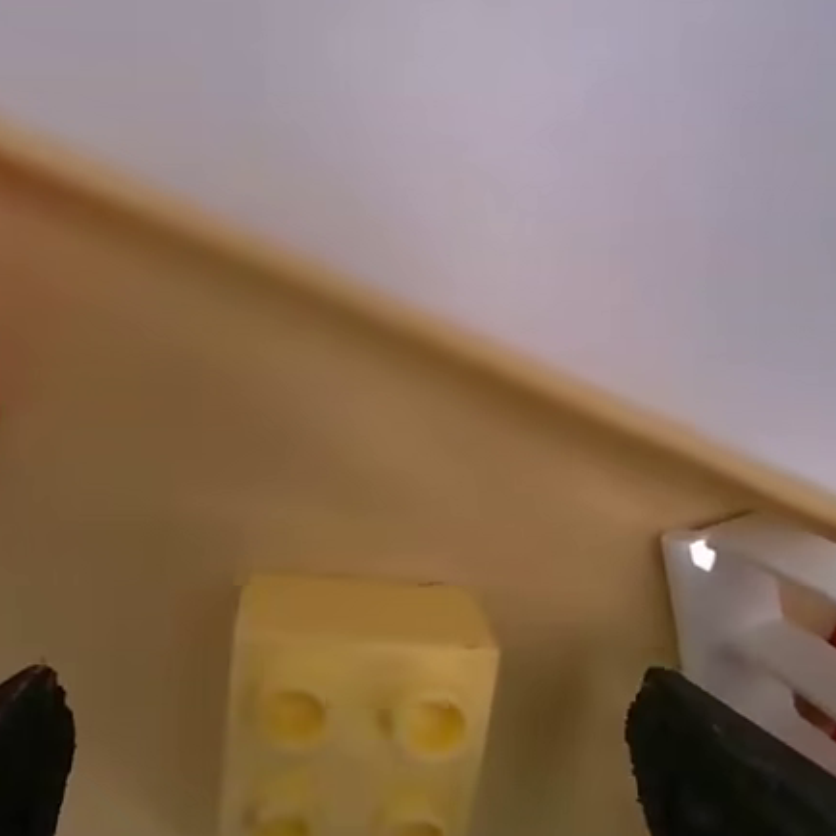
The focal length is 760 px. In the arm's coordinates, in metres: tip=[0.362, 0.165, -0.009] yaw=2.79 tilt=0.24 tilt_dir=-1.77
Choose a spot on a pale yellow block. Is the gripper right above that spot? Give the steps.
Pale yellow block: at (361, 680)
Where the gripper would land: (346, 711)
Gap right in the image ≈ 0.002 m
Gap up in the image ≈ 0.005 m
Image right, in the arm's axes = (cos(yaw), sin(yaw)) = (cos(2.79), sin(2.79)) = (-0.939, 0.344)
Image up, in the arm's axes = (-sin(yaw), cos(yaw)) = (-0.344, -0.939)
Move = gap right × image right + gap up × image up = 0.002 × (-0.939, 0.344) + 0.005 × (-0.344, -0.939) = (-0.004, -0.004) m
Goal = tip + move = (0.362, 0.165) + (-0.004, -0.004) = (0.358, 0.161) m
Distance to move = √((-0.004)² + (-0.004)²) = 0.006 m
Lined up (within 0.02 m)? 0.006 < 0.02, so yes
